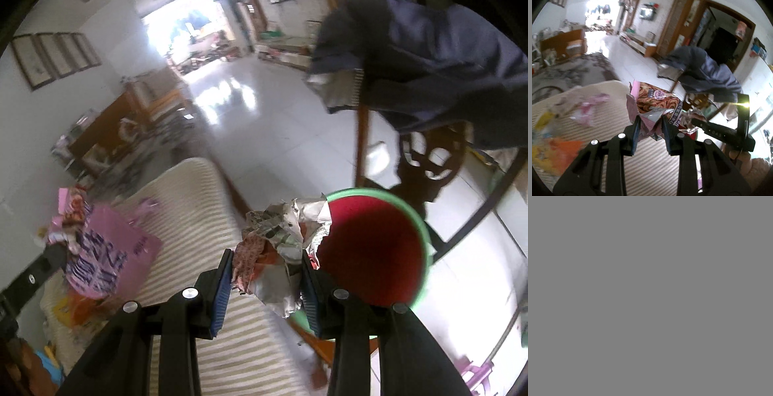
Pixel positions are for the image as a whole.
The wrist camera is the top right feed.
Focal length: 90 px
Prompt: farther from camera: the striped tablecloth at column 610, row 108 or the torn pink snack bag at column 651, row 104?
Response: the striped tablecloth

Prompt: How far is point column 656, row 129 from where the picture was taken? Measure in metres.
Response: around 0.120 metres

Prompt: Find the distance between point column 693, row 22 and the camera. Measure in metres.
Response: around 1.460 metres

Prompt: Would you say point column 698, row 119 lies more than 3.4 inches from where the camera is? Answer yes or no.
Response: yes

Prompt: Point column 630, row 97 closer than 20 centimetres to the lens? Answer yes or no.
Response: yes

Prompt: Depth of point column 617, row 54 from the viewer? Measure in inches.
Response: around 87.7 inches

